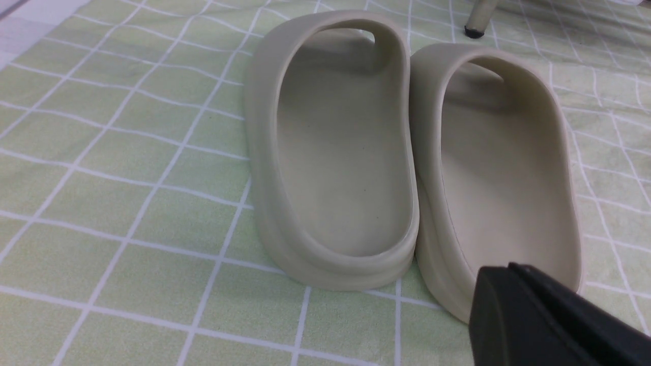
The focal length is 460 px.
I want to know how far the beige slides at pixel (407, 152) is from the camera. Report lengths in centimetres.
The camera is 27 cm from the beige slides at pixel (407, 152).

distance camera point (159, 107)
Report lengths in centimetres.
About 31 cm.

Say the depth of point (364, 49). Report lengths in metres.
The camera is 0.36 m from point (364, 49).

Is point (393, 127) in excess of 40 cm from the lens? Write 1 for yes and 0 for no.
0

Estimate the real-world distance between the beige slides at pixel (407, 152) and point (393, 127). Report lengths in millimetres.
Just about 27 mm.

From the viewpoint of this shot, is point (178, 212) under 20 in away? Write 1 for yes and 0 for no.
1

